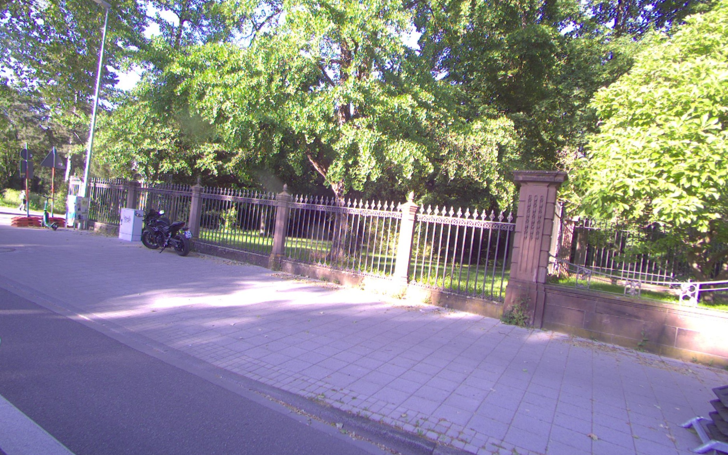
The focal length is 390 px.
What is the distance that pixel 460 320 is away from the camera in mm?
6911

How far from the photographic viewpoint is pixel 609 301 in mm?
6421

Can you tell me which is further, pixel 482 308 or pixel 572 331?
pixel 482 308

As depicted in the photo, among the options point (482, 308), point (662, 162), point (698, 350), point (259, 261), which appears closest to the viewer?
point (662, 162)

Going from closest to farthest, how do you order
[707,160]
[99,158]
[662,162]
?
[707,160]
[662,162]
[99,158]

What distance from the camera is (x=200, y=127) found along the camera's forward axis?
12.2 metres

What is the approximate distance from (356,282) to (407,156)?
301cm

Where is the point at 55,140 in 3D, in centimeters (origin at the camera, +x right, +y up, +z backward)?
(-5996, 1611, -7560)

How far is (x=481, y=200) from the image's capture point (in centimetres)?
2268

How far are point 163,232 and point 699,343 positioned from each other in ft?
39.6

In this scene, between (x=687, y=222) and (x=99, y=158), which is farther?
(x=99, y=158)

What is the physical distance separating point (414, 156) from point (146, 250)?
8301 millimetres

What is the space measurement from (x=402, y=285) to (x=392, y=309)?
3.43 feet

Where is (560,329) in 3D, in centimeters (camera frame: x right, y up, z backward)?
(345, -172, -676)

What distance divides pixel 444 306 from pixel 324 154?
227 inches

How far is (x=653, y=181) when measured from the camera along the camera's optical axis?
515 centimetres

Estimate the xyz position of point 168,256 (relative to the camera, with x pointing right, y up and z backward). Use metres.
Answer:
(-5.50, -0.78, -10.90)

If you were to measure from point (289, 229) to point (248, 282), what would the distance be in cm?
226

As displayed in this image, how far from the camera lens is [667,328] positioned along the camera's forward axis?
603cm

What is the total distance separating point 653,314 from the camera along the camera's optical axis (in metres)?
6.12

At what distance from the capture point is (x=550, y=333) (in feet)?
22.0

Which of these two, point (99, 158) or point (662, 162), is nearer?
point (662, 162)

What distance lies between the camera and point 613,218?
566cm
